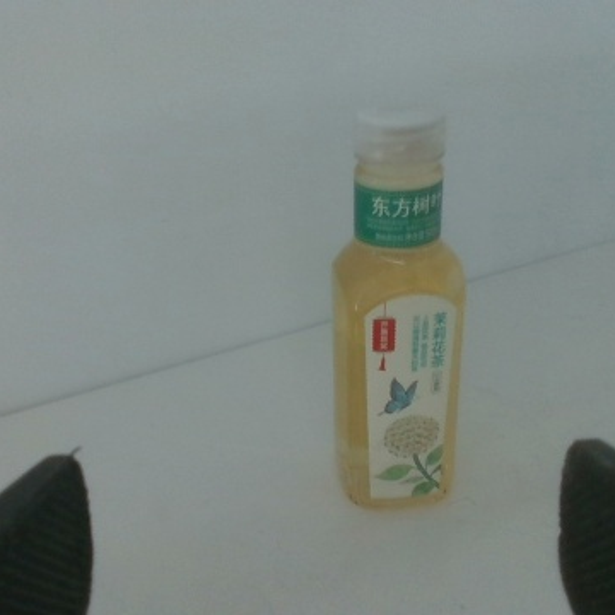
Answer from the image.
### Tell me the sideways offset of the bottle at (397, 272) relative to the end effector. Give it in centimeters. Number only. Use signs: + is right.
4.0

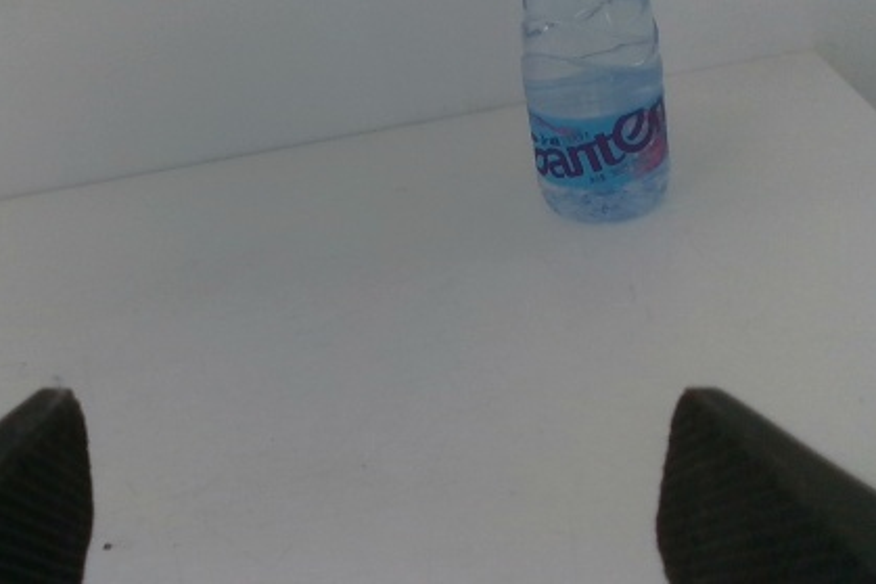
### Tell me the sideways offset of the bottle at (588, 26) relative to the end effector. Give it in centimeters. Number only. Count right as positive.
11.2

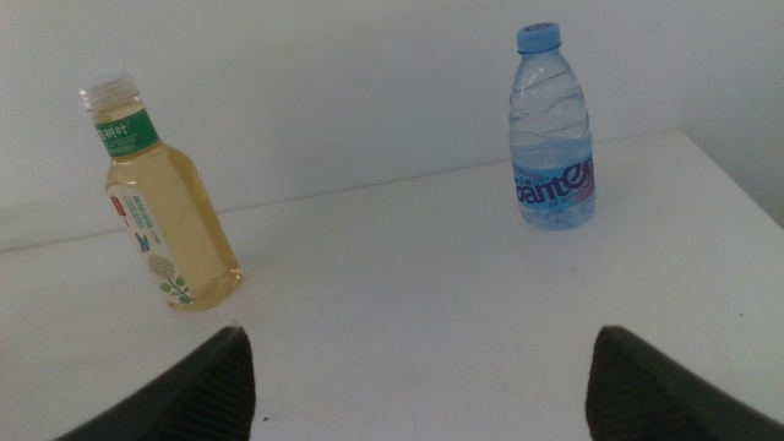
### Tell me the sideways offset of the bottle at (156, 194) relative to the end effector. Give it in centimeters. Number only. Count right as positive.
-19.3

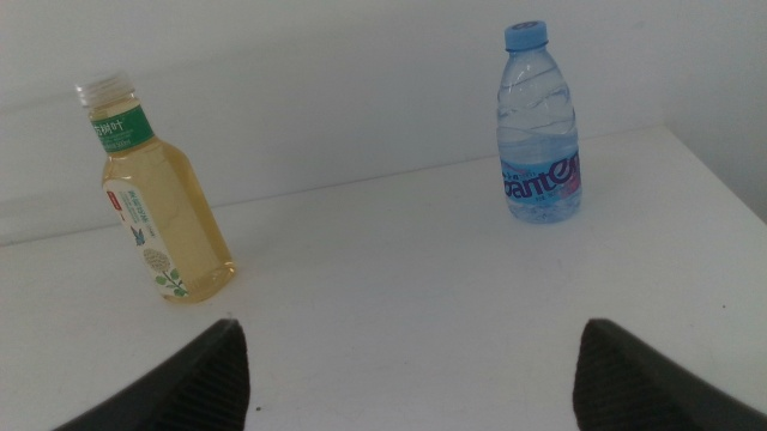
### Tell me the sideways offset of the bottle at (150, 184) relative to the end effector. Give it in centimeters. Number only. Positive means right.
-19.4

